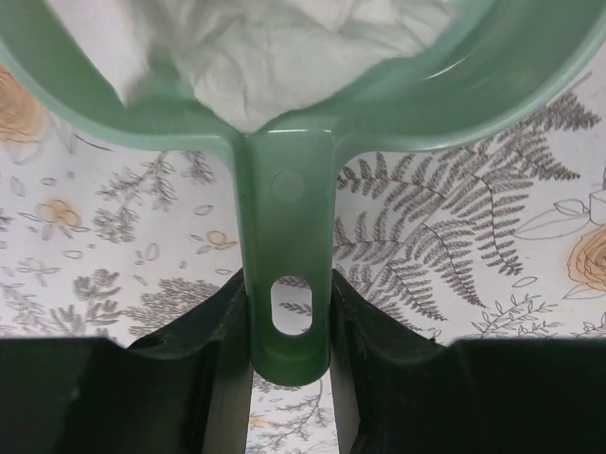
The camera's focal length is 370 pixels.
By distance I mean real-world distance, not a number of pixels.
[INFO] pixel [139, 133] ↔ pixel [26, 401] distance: 73 millimetres
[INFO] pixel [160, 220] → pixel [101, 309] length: 76 millimetres
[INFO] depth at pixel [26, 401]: 31 millimetres
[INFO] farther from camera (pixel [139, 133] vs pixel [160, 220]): Pixel [160, 220]
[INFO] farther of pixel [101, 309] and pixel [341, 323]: Pixel [101, 309]
